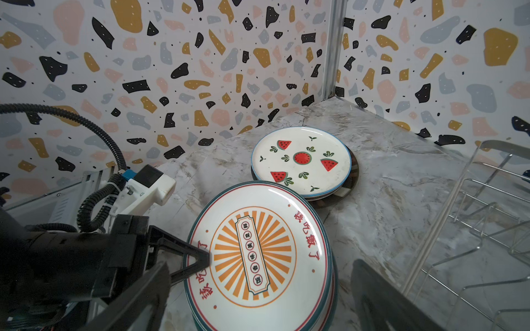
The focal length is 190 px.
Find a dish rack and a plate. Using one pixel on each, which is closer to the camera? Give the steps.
Dish rack: pixel (466, 283), depth ≈ 24.5 cm
Plate: pixel (301, 157), depth ≈ 40.8 cm
Depths: 24.5 < 40.8
Closer to the camera: dish rack
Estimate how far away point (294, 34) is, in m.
0.55
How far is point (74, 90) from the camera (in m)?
0.41
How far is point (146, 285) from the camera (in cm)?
7.5
